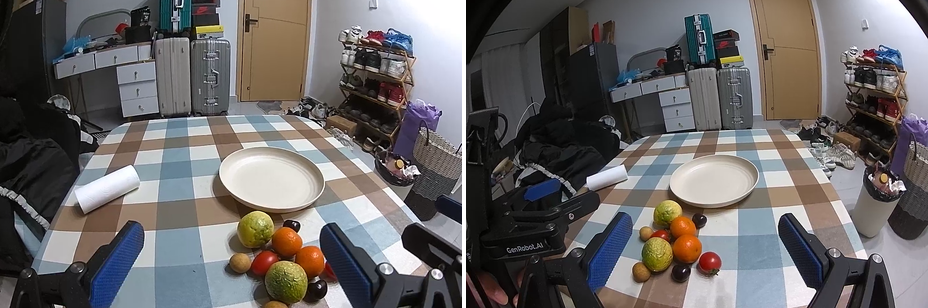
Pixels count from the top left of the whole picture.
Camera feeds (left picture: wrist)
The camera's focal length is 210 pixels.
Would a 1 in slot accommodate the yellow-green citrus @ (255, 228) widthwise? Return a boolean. False
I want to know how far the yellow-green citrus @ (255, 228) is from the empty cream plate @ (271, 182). 6.2 in
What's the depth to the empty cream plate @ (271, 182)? 15.7 in
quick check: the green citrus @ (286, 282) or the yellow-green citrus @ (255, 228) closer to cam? The green citrus
